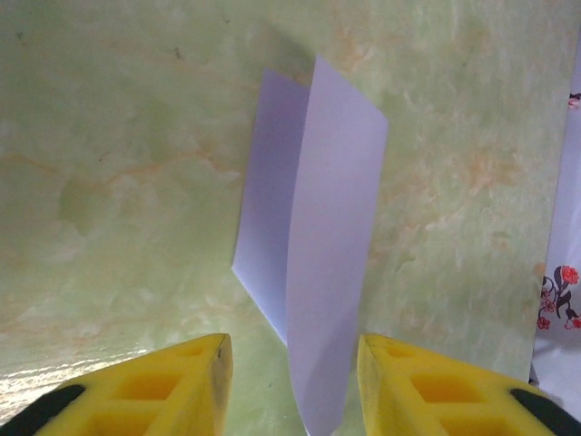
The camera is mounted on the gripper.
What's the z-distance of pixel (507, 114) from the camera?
39.4 centimeters
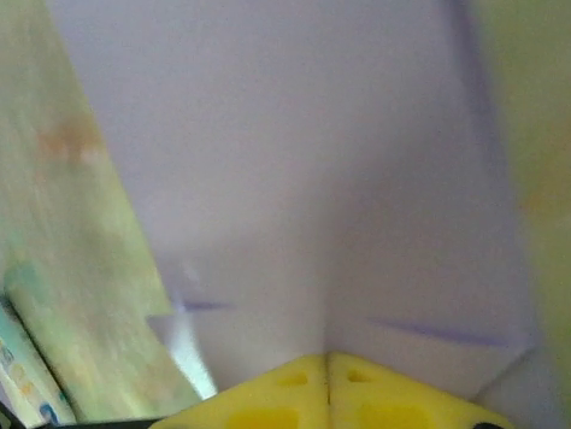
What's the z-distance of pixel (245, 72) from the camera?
8.2 centimeters
